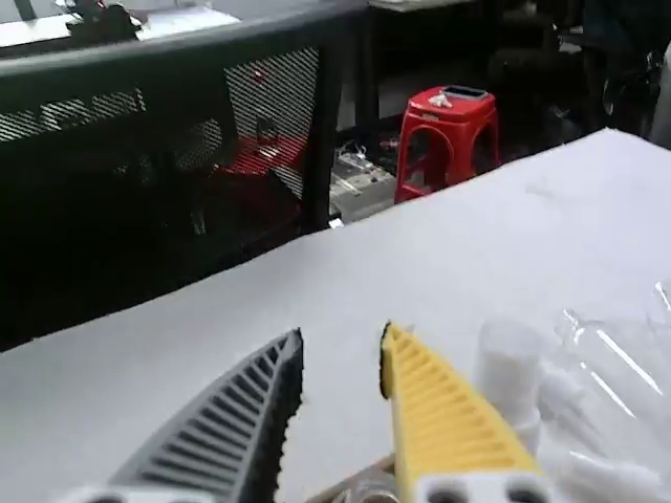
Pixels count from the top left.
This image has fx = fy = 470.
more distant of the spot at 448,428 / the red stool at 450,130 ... red stool at 450,130
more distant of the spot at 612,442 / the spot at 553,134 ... spot at 553,134
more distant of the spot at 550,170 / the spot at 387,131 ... spot at 387,131
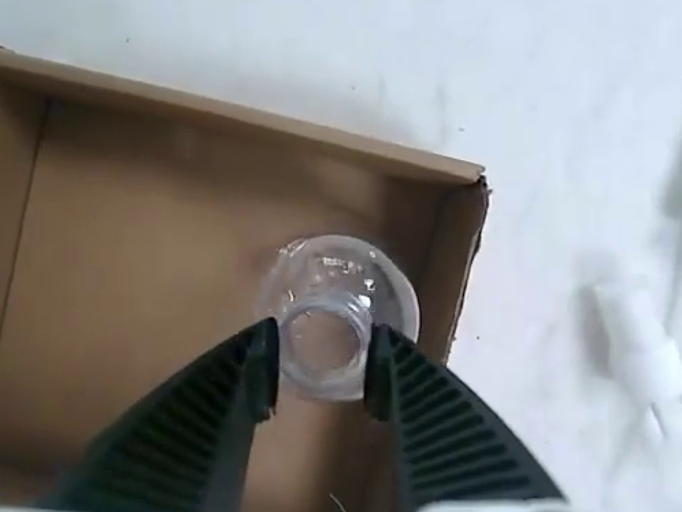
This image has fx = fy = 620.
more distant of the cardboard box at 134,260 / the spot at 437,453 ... cardboard box at 134,260
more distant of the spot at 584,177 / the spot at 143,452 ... spot at 584,177
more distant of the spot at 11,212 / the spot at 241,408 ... spot at 11,212
